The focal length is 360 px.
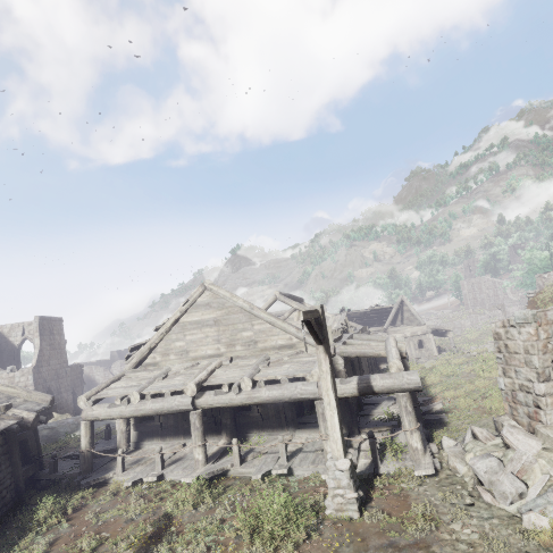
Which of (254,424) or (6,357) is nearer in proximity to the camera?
(254,424)

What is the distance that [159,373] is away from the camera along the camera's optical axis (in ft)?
45.5

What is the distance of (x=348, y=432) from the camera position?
12.0m

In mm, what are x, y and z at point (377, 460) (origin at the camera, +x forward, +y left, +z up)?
(9624, -2851, -5226)

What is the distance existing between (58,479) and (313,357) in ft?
32.4

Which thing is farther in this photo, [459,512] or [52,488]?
[52,488]

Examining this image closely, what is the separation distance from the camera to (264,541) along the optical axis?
6.94m

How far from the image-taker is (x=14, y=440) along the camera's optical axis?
39.3 ft

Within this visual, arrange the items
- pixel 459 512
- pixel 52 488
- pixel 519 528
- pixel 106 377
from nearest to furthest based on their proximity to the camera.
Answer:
pixel 519 528, pixel 459 512, pixel 52 488, pixel 106 377

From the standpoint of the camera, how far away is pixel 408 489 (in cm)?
836

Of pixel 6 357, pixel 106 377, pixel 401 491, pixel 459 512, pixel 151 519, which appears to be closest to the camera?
pixel 459 512

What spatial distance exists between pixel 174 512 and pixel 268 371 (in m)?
4.76

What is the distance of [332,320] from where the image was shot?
20675mm

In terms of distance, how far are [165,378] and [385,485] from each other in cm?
846

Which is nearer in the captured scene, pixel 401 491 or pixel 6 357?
pixel 401 491

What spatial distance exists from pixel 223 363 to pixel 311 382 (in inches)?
166

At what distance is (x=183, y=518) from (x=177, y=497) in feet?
4.45

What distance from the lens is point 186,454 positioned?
1260cm

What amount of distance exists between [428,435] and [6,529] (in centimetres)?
1253

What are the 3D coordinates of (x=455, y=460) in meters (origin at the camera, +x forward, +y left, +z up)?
(8.95, -4.74, -4.90)

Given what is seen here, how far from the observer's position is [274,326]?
1358 cm

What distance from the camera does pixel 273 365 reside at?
493 inches

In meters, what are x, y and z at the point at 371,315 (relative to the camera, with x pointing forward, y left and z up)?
(40.01, -10.76, -4.65)
